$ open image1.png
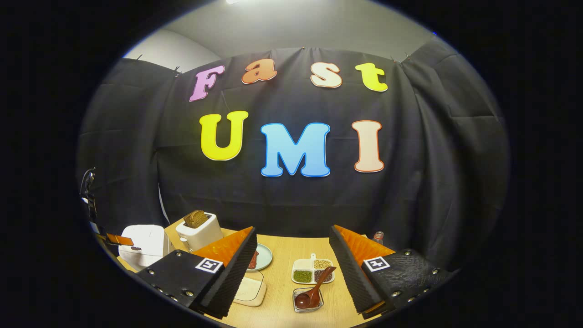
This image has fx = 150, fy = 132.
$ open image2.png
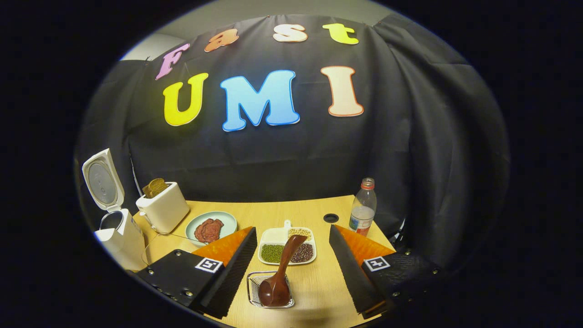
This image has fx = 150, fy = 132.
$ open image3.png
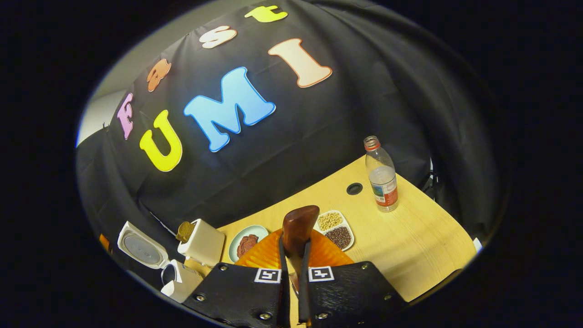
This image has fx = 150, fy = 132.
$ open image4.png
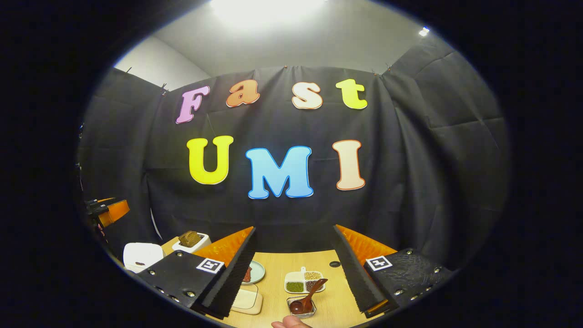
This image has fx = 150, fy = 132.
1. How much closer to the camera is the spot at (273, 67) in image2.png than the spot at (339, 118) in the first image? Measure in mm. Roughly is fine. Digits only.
172
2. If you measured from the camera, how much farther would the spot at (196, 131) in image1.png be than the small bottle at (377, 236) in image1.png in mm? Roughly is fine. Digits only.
392
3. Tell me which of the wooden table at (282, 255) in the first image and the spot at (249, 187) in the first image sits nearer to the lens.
wooden table at (282, 255) in the first image
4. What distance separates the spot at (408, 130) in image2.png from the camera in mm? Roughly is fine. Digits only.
475
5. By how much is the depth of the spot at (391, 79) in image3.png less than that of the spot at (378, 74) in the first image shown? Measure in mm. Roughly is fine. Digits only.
288
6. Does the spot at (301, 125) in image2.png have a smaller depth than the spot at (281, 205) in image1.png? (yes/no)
yes
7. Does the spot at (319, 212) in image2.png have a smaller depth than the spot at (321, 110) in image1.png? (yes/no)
yes
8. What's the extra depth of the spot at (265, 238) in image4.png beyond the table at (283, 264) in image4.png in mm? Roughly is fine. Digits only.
184
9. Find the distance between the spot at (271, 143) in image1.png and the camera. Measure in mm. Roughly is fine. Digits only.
712
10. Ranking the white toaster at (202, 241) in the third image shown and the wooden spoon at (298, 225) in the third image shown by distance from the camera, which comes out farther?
white toaster
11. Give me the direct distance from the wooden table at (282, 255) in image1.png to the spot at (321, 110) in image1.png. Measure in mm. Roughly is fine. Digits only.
798
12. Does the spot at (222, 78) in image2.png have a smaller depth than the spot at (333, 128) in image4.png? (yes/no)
yes
